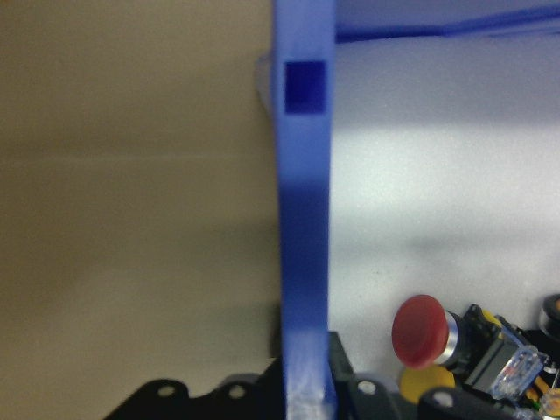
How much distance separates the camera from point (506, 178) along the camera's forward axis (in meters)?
0.217

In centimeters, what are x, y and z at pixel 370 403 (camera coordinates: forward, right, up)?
(10.7, 2.3, -5.2)

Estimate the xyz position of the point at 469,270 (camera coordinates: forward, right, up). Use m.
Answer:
(0.232, 0.107, -0.035)

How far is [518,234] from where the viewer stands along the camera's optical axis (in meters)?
0.228

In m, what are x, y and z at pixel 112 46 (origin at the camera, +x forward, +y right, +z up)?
(0.202, -0.085, 0.081)

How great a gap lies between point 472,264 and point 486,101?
9.1 centimetres

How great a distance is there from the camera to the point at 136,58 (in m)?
0.204

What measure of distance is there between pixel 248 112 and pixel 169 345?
0.507ft

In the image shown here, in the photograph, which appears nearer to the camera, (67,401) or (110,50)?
(110,50)

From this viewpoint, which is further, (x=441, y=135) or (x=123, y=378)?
(x=123, y=378)

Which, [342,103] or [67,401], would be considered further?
[67,401]

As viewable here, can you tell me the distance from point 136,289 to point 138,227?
4.0 centimetres

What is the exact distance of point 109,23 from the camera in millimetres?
198

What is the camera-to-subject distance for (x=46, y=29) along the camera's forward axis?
196 mm

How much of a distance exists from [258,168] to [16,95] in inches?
5.04

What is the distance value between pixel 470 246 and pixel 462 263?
0.011 metres

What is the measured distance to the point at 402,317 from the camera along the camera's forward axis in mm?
233

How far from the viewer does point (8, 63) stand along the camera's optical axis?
0.651 feet

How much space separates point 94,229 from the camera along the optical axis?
0.228 metres

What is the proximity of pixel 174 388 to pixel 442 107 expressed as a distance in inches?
6.84

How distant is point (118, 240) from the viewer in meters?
0.232
